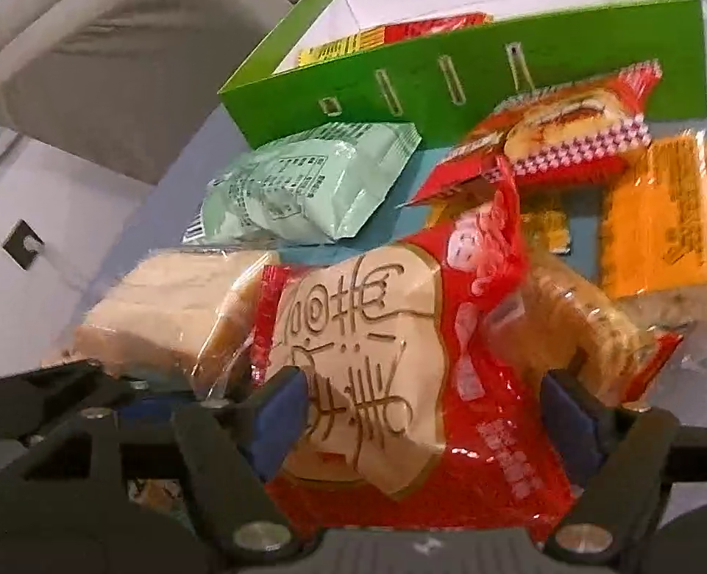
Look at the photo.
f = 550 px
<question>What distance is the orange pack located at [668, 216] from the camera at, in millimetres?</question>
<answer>Looks like 158 millimetres.</answer>
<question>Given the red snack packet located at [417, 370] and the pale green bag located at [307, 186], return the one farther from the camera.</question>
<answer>The farther one is the pale green bag.</answer>
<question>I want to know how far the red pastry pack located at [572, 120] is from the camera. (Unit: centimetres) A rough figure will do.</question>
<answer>About 17 centimetres.</answer>
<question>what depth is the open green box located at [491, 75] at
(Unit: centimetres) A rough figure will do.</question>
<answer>Looks like 25 centimetres.</answer>
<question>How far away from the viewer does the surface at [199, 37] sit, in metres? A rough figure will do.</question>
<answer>Its depth is about 0.58 metres.</answer>
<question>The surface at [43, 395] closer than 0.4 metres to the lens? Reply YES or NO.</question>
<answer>YES.</answer>
